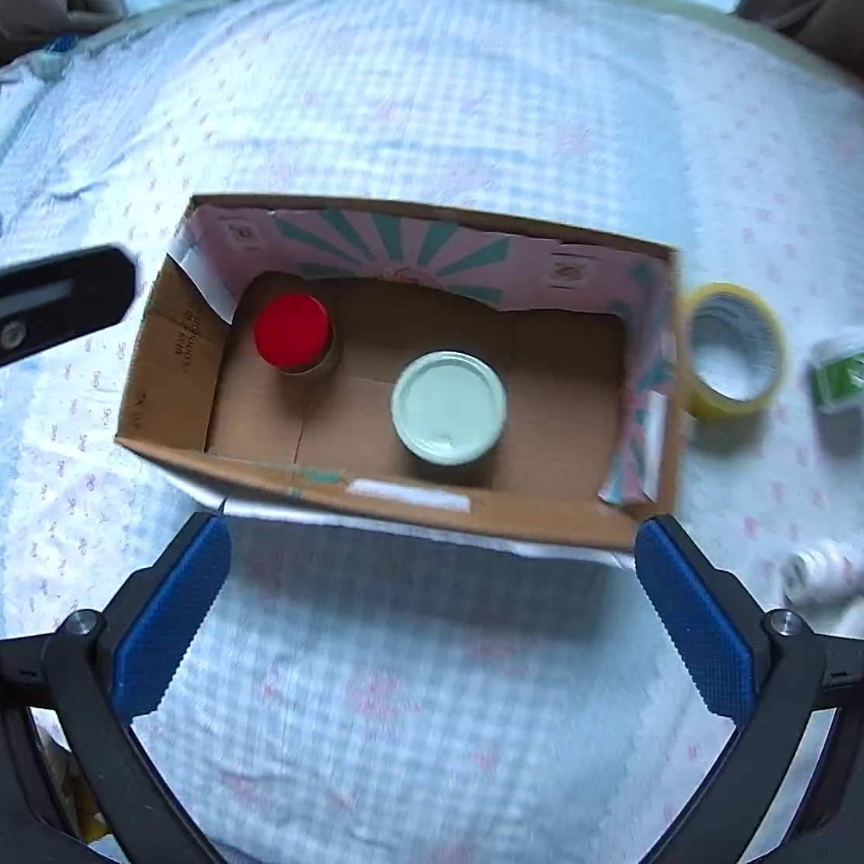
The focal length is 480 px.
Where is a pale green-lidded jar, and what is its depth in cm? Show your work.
Location: (448, 407)
Edges: (448, 350), (448, 468)
Apparent span = 468 − 350 = 118 px
Actual span ≈ 7.2 cm
Distance = focal length × actual span / apparent span = 480 × 7.2 / 118 = 29.3 cm
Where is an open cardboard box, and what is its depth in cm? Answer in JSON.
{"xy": [165, 364], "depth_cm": 28.2}
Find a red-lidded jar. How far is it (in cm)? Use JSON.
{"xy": [292, 331], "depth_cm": 30.8}
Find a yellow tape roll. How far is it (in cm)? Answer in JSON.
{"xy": [732, 350], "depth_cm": 32.1}
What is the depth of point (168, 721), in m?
0.278
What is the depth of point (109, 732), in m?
0.044
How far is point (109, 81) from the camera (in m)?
0.493
